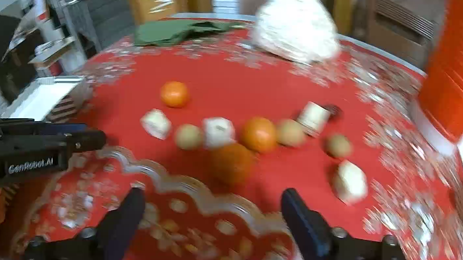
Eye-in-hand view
Looking at the orange seen at (x=174, y=94) and the brown ball seen at (x=338, y=146), the camera sits closer to the brown ball.
The orange seen at (x=174, y=94) has a width of 3.4 centimeters.
